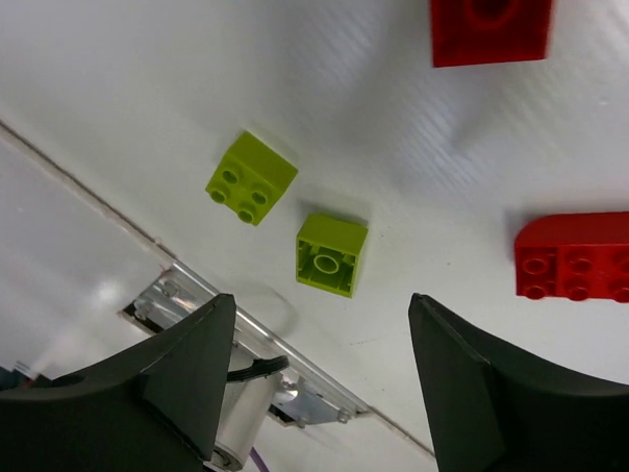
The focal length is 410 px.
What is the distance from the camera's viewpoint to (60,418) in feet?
0.17

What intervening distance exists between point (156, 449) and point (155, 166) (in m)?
0.18

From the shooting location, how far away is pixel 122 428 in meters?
0.07

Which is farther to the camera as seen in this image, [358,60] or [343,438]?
[343,438]

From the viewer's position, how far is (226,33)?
0.531ft

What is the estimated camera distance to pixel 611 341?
200mm

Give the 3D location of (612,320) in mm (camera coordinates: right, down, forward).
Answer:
(145, 41, 191)

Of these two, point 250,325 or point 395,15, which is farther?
point 250,325

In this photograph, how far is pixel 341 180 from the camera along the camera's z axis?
0.19 m

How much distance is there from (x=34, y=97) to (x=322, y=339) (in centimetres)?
22.8

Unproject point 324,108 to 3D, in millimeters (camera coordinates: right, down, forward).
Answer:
(4, -52, 170)

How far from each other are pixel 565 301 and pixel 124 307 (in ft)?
1.05

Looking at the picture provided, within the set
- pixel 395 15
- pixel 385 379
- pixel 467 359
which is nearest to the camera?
pixel 467 359

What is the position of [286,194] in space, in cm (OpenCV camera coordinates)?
(-1.4, -2.1, 21.0)

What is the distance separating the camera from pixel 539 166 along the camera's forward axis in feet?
0.50

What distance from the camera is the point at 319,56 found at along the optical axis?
0.15 metres

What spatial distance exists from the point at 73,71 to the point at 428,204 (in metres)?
0.18

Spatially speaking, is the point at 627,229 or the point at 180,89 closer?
the point at 627,229

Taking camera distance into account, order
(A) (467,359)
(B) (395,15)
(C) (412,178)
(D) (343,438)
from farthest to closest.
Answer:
(D) (343,438) > (C) (412,178) > (B) (395,15) > (A) (467,359)

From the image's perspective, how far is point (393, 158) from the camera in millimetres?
174

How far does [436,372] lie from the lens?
0.11 metres

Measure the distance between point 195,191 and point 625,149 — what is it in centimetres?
20.0

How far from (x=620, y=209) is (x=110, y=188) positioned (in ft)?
0.88
